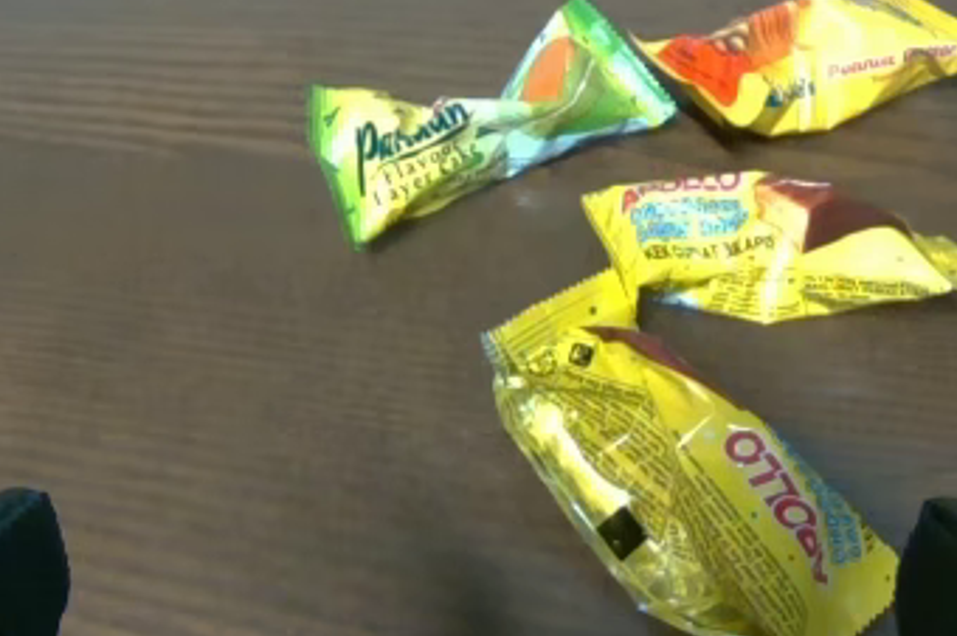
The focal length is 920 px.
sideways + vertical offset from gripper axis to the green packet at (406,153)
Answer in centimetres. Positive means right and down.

(-2.1, 3.7)

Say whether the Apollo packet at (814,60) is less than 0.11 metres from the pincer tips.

no

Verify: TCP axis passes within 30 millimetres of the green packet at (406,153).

no

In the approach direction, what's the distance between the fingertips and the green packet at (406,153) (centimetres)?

20.2

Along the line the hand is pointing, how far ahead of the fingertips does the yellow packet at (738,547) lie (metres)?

0.077

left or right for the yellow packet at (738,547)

right

